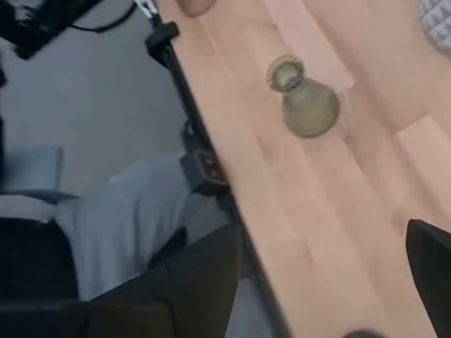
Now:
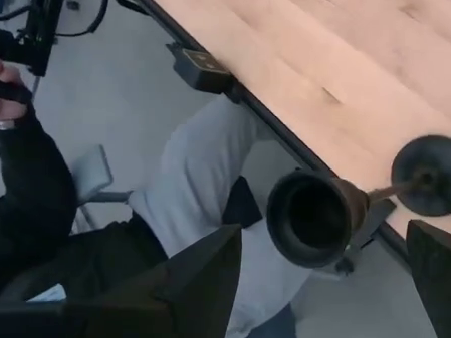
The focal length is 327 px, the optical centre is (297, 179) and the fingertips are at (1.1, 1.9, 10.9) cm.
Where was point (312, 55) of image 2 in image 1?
[306, 211]
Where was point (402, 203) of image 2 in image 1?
out of view
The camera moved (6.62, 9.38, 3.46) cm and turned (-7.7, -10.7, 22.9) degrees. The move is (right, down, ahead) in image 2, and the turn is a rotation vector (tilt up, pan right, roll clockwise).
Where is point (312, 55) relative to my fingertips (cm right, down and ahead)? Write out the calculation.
Match in image 1: (306, 211)
Lens distortion: small
Corrected for the turn = (306, 211) rotated by (7.7, 10.7, -22.9) degrees = (370, 150)
Shift in y = 150 - 55 = 95 px
Pixels from centre = 150 - 179 = -29 px
Depth = (focal length * move down - pixels from centre * move ahead) / shift = (327 * 9.38 - (-29) * 3.46) / 95 = (3067.26 - (-100.34)) / 95 = 3167.6 / 95 = 33.3 cm
Right of the camera = (x - centre x) * depth / focal length = (312 - 297) * 33.3 / 327 = 1.5 cm
Down from the camera = (y - centre y) * depth / focal length = (55 - 179) * 33.3 / 327 = -12.6 cm
From the fingertips = (right, down, depth) - fingertips = (1.5, -12.6, 33.3) - (1.1, 1.9, 10.9) = (0.4, -14.5, 22.4) cm
Between the fingers? no
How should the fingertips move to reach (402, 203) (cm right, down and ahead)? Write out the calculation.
Match in image 1: out of view, so can't triangulate
Depth: about 28.9 cm
Right of the camera = (x - centre x) * depth / focal length = (402 - 297) * 28.9 / 327 = 9.3 cm
Down from the camera = (y - centre y) * depth / focal length = (203 - 179) * 28.9 / 327 = 2.1 cm
From the fingertips = (right, down, depth) - fingertips = (9.3, 2.1, 28.9) - (1.1, 1.9, 10.9) = (8.2, 0.2, 18.0) cm
Between the fingers? no
